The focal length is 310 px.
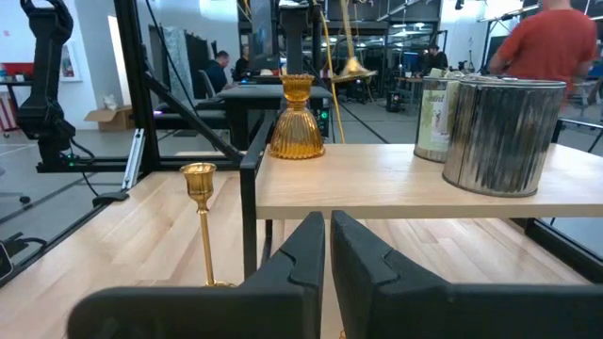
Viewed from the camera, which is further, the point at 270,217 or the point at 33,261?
the point at 33,261

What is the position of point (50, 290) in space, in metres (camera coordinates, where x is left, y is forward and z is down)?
(0.296, 0.360, 0.142)

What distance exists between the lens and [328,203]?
9.50 inches

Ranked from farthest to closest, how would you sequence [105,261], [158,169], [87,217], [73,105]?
[73,105]
[158,169]
[87,217]
[105,261]

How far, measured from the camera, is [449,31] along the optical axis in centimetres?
366.8

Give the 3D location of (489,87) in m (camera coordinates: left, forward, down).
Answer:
(-0.150, 0.239, -0.066)

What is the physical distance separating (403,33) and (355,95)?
0.966 metres

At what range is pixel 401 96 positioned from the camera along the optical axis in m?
4.008

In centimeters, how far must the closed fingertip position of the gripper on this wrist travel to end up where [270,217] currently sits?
13.4

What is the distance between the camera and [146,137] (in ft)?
2.377

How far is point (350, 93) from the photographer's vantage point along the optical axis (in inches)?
167.94

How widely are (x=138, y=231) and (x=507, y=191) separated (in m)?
0.501

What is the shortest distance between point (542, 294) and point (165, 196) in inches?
25.84

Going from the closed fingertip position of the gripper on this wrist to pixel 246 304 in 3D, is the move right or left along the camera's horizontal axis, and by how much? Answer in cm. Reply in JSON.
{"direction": "left", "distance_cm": 1.7}

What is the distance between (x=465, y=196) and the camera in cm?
25.7

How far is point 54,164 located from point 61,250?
37.6cm

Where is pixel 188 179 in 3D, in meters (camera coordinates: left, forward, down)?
(0.101, 0.278, 0.008)

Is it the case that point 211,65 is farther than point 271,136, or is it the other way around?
point 211,65

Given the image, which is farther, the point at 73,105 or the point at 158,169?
the point at 73,105

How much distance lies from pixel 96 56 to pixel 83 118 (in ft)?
2.447

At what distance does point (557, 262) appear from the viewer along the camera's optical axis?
1.380 feet

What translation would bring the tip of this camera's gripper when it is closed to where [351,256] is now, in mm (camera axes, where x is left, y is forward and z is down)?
(-3, -30, 4)

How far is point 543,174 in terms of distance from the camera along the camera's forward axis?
30.9 cm

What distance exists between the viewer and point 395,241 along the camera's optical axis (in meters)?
0.457

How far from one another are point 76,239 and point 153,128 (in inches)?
12.99

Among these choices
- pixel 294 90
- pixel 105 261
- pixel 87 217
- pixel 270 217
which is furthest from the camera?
pixel 87 217

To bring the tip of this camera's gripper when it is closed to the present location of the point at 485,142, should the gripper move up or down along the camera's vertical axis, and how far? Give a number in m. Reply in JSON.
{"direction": "up", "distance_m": 0.042}
